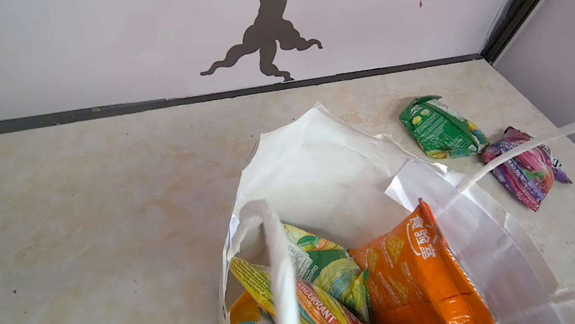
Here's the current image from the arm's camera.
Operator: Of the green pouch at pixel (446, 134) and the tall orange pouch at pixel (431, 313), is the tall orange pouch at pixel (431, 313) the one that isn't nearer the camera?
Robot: no
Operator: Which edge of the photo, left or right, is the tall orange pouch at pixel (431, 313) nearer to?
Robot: right
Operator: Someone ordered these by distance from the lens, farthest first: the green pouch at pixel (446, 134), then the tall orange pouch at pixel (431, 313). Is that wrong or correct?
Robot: correct
